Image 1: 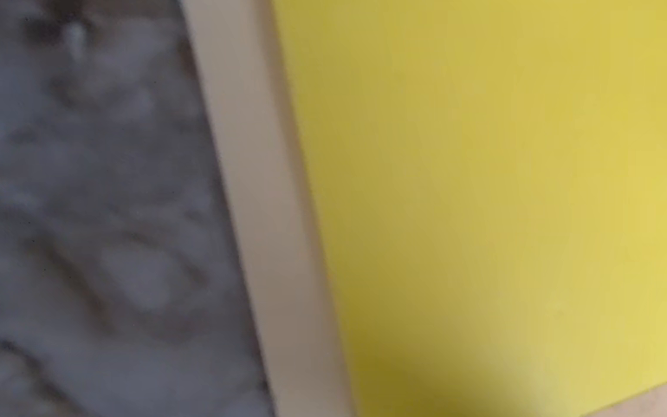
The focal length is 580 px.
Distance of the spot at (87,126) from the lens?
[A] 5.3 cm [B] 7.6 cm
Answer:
B
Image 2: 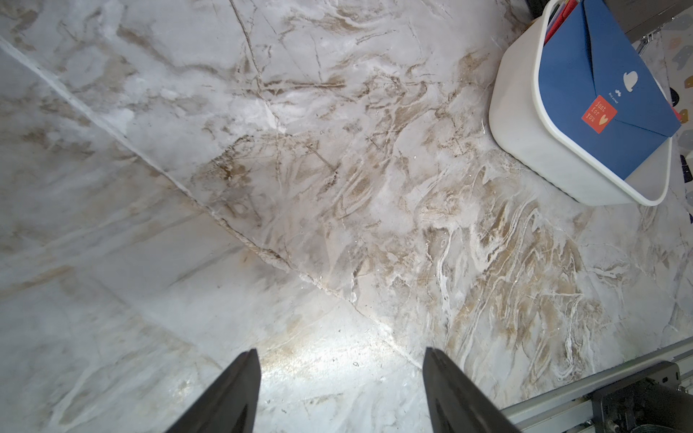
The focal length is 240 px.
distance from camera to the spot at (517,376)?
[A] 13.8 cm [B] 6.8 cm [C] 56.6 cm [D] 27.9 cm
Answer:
D
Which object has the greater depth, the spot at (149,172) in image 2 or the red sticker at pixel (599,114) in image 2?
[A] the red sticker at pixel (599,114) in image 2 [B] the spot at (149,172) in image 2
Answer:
A
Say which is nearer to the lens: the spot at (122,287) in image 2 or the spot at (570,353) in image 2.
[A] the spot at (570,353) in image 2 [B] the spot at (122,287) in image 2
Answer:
B
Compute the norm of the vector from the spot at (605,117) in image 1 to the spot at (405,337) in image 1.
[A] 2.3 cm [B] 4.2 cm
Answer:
B
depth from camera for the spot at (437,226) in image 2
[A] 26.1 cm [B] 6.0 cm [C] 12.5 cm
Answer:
A
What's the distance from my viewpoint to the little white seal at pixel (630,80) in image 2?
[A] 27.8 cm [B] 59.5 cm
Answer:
A
